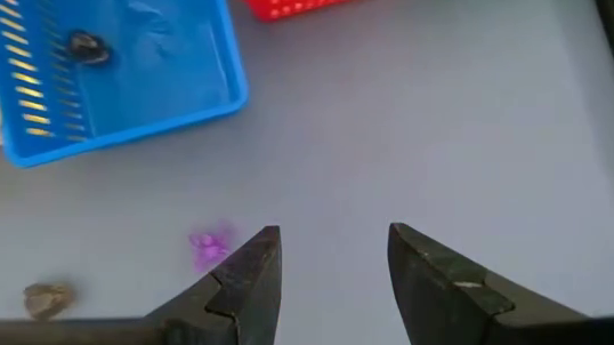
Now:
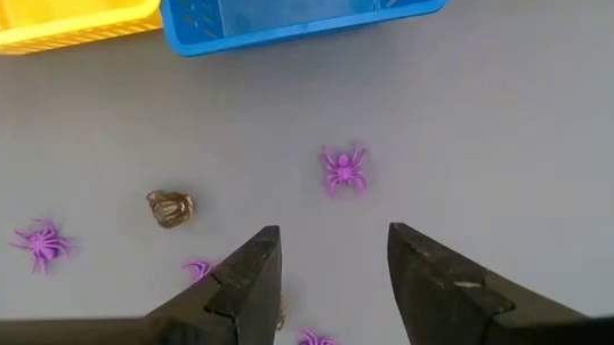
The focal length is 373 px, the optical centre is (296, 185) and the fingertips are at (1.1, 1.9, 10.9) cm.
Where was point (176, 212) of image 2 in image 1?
[51, 303]
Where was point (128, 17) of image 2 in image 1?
out of view
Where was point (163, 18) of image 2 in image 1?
[2, 137]
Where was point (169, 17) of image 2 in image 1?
[8, 135]
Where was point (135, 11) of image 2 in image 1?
out of view
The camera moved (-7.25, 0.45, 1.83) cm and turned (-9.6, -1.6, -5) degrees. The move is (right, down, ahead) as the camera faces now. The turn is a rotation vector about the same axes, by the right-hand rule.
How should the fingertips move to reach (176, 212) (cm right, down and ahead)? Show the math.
Match in image 1: (51, 303)
Lens distortion: small
With the camera's turn undone = (51, 303) rotated by (9.6, 1.6, 5) degrees = (67, 216)
Parallax in x = 67 − 176 = -109 px
Pixels from centre = 67 − 296 = -229 px
Depth = (focal length × move right − pixels from centre × move ahead) / parallax = (373 × (-7.25) − (-229) × 1.83) / (-109) = (-2704.25 − (-419.07)) / (-109) = -2285.18 / (-109) = 21.0 cm
Right of the camera = (x − centre x) × depth / focal length = (176 − 296) × 21.0 / 373 = -6.8 cm
Down from the camera = (y − centre y) × depth / focal length = (212 − 185) × 21.0 / 373 = 1.5 cm
Offset = (right, down, depth) − fingertips = (-6.8, 1.5, 21.0) − (1.1, 1.9, 10.9) = (-7.9, -0.4, 10.1) cm
Is that point where the fingertips would close? no
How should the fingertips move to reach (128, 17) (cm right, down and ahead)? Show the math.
Match in image 1: out of view, so can't triangulate
Depth ≈ 14.6 cm
Right of the camera = (x − centre x) × depth / focal length = (128 − 296) × 14.6 / 373 = -6.6 cm
Down from the camera = (y − centre y) × depth / focal length = (17 − 185) × 14.6 / 373 = -6.6 cm
Offset = (right, down, depth) − fingertips = (-6.6, -6.6, 14.6) − (1.1, 1.9, 10.9) = (-7.7, -8.5, 3.7) cm
Is that point where the fingertips would close? no
